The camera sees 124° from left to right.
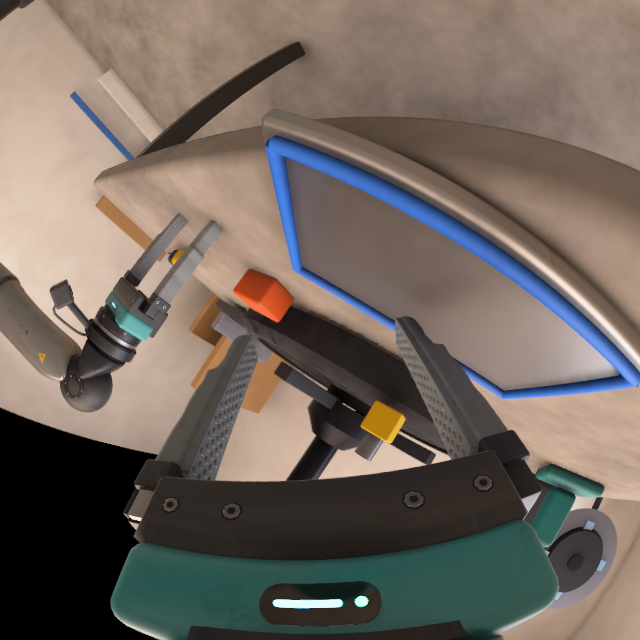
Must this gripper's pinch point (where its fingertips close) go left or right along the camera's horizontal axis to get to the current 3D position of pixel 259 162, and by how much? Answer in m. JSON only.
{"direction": "left", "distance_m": 0.039}

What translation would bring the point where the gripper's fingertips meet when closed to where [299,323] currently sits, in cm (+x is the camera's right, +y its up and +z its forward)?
(-3.0, 0.6, 22.6)

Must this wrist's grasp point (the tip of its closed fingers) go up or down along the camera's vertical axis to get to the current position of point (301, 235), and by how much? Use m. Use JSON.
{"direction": "up", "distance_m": 0.065}

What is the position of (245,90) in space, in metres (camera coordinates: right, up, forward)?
(-0.217, 0.670, 0.667)

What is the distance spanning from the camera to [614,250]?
6.5 centimetres

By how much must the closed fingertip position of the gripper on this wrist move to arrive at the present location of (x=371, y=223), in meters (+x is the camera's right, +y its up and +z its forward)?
(0.021, 0.055, -0.038)

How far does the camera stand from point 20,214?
3.912 ft

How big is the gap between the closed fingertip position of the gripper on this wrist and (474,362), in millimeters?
115

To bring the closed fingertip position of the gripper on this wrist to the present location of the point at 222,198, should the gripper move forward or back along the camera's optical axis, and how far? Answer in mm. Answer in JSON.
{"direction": "forward", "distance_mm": 60}

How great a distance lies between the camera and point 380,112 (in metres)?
0.85

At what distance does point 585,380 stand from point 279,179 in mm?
195

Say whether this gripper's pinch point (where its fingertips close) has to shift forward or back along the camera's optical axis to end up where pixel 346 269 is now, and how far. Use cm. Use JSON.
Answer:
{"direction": "forward", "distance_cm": 2.2}

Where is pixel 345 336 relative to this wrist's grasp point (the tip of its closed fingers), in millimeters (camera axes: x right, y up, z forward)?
(29, -9, 196)

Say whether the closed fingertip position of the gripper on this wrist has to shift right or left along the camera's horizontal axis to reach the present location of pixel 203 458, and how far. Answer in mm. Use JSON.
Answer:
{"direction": "left", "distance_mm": 41}

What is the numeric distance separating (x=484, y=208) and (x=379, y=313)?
13.7 cm

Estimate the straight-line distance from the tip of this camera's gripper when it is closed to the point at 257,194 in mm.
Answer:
111

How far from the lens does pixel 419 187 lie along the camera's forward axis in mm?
93

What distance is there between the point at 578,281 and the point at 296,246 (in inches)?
6.48

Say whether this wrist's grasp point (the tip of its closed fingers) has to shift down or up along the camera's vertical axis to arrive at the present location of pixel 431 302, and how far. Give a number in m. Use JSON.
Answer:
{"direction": "up", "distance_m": 0.021}

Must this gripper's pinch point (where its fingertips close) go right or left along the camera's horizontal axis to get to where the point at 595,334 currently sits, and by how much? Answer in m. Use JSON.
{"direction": "right", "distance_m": 0.109}
